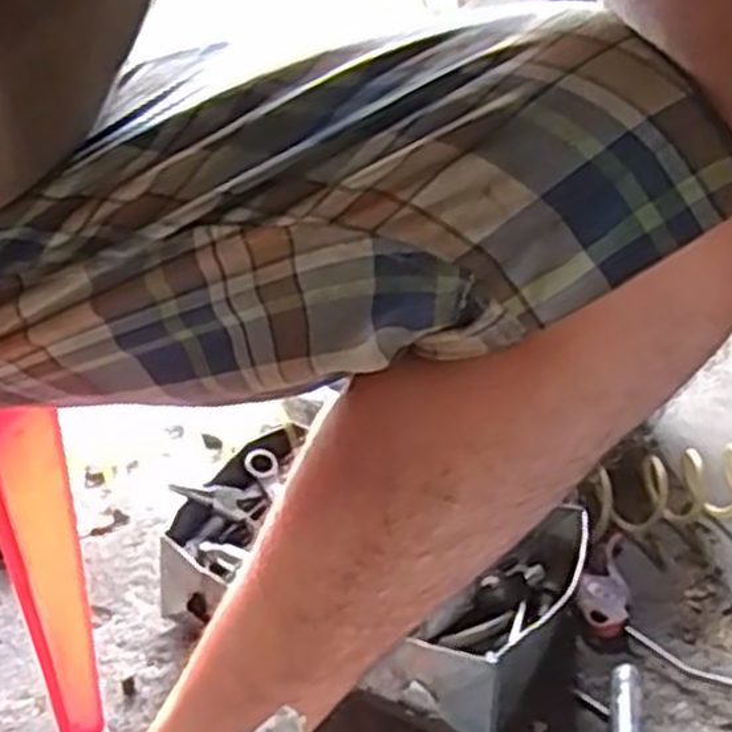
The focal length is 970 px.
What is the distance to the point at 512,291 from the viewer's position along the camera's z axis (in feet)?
1.149

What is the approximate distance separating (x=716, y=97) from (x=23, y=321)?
0.923ft

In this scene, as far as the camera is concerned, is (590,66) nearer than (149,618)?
Yes

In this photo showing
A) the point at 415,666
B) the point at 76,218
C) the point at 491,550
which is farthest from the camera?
the point at 415,666

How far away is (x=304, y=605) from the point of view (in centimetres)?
45.5

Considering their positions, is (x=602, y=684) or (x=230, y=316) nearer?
(x=230, y=316)

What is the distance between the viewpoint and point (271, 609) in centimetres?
46.9

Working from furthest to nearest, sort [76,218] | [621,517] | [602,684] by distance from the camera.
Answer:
[621,517] → [602,684] → [76,218]

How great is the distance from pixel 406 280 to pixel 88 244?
0.135 meters

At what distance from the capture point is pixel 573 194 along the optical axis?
13.05 inches

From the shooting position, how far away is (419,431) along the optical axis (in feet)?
1.296

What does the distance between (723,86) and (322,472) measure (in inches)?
9.13

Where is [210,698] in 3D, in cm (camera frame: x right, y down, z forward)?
(-8.1, 17.2, 51.0)

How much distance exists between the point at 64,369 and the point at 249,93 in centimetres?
14.9

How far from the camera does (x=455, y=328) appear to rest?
0.368m

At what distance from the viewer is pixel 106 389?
1.457 ft

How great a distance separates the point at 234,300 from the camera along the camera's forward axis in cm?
38.9

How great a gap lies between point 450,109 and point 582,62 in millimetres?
49

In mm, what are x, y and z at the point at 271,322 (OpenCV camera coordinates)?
(-39, -18, 393)

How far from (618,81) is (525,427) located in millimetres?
133

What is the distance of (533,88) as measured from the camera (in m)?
0.336

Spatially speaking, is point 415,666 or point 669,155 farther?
point 415,666

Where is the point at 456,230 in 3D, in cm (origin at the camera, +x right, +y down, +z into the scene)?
(3.3, -4.9, 34.8)
